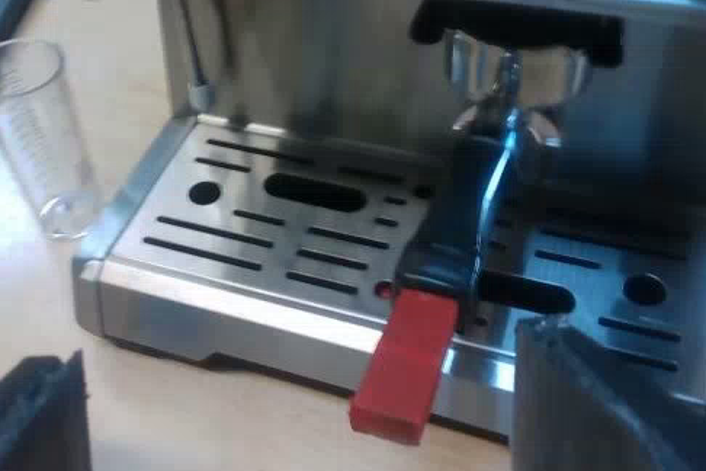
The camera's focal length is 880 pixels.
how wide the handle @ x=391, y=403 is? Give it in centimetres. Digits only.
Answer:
2.1
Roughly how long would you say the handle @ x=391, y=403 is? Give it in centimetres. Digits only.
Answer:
4.9
